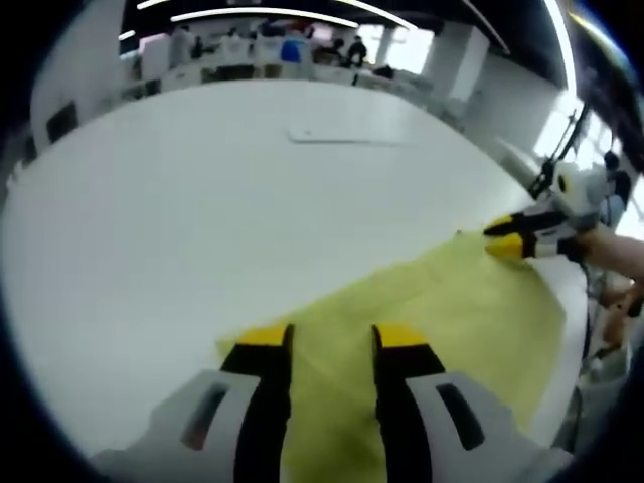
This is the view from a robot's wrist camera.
- For the log: distance between the white table near (200, 191) and the point at (245, 70)?
- about 3.023 m
- Which of the point at (245, 70) and the white table near (200, 191) is at the front, depth-wise?
- the white table near (200, 191)
- How far into the scene is the point at (320, 233), counting from the camera?
- about 0.179 m
- Estimate the camera's range to the point at (444, 342).
- about 0.126 m
- Judging by depth only, is the point at (354, 307) nearer to the viewer than the point at (212, 196)?
- yes
- How far from the camera would you say the point at (483, 305) is?
- about 0.152 m
